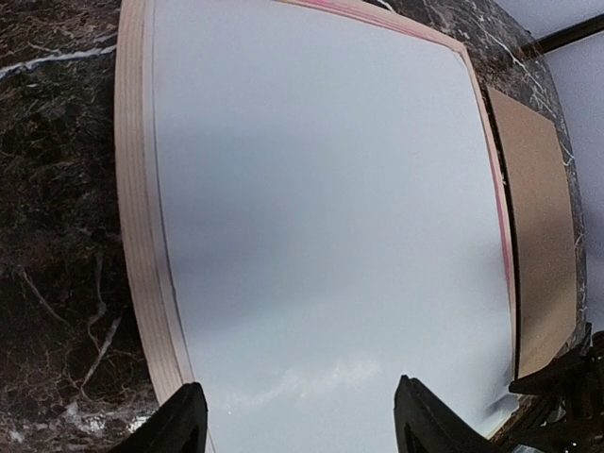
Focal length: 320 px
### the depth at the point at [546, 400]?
~14.8 in

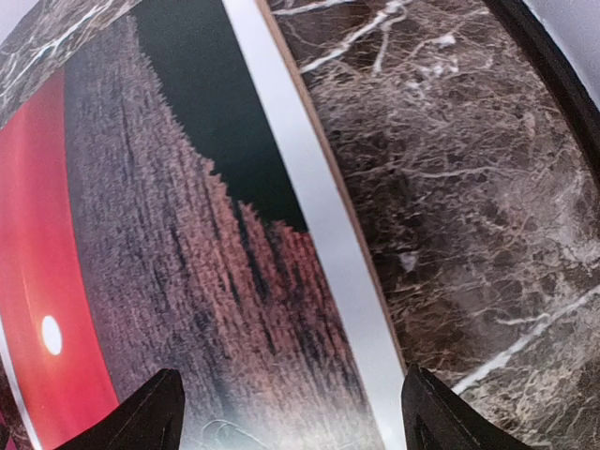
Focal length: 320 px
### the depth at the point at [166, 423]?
~3.1 in

